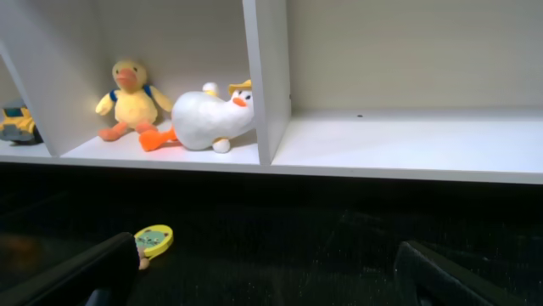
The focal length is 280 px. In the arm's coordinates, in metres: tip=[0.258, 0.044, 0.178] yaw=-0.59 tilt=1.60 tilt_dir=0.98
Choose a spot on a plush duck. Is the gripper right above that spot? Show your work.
Plush duck: at (127, 97)
Going straight down, the gripper lands: below the picture
Error right in the picture ≈ -0.235 m
Error up in the picture ≈ 0.349 m
Picture right, in the arm's axes = (cos(yaw), sin(yaw)) = (cos(-0.59), sin(-0.59)) = (0.831, -0.556)
Picture up, in the arm's axes = (-sin(yaw), cos(yaw)) = (0.556, 0.831)
Move = error right · picture right + error up · picture up = -0.235 · (0.831, -0.556) + 0.349 · (0.556, 0.831) = (-0.001, 0.421) m
Target = tip + move = (0.258, 0.044) + (-0.001, 0.421) = (0.257, 0.465) m
Length of the move = √((-0.001)² + 0.421²) = 0.421 m
Lined up (within 0.02 m)? 0.421 ≥ 0.02, so no
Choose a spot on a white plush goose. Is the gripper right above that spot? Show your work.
White plush goose: at (208, 119)
Going straight down, the gripper lands: below the picture
Error right in the picture ≈ -0.082 m
Error up in the picture ≈ 0.240 m
Picture right, in the arm's axes = (cos(yaw), sin(yaw)) = (cos(-0.59), sin(-0.59)) = (0.831, -0.556)
Picture up, in the arm's axes = (-sin(yaw), cos(yaw)) = (0.556, 0.831)
Move = error right · picture right + error up · picture up = -0.082 · (0.831, -0.556) + 0.240 · (0.556, 0.831) = (0.065, 0.245) m
Target = tip + move = (0.258, 0.044) + (0.065, 0.245) = (0.323, 0.289) m
Length of the move = √(0.065² + 0.245²) = 0.253 m
Lined up (within 0.02 m)? 0.253 ≥ 0.02, so no
